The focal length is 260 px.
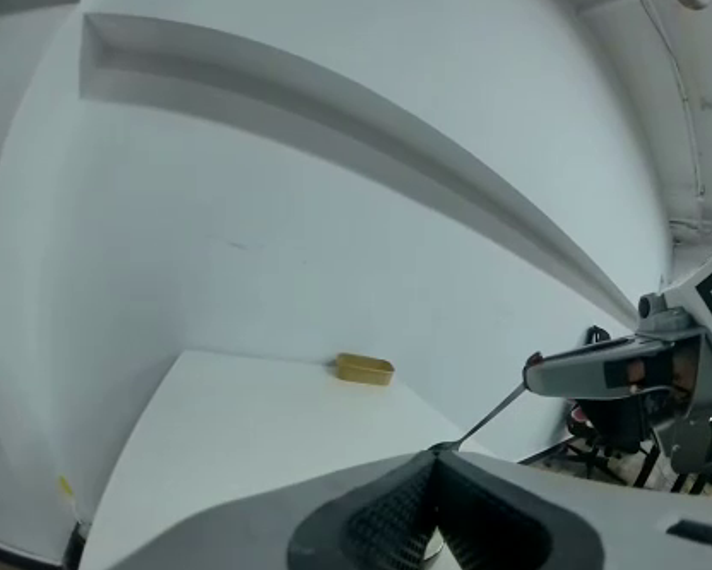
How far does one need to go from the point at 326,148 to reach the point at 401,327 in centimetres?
60.5

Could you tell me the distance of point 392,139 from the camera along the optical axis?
0.795 meters

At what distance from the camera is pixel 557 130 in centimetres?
85.9

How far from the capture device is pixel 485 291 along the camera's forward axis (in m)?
0.992

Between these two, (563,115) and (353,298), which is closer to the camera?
(353,298)

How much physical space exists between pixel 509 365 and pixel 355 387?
0.907 metres

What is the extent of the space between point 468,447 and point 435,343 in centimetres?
51.8

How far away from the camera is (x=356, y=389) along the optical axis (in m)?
0.642

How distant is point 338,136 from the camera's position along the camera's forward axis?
745 mm

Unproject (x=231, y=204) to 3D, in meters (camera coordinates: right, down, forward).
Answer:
(-0.322, -0.208, 0.673)

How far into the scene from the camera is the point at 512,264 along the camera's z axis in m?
1.040

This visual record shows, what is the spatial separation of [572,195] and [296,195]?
1185 mm

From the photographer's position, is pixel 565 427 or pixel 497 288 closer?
pixel 497 288

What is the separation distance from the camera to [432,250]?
0.885 meters

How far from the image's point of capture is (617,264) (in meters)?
1.215

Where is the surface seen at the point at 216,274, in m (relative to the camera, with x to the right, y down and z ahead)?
(-0.360, -0.033, 0.674)

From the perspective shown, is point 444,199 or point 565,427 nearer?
point 444,199

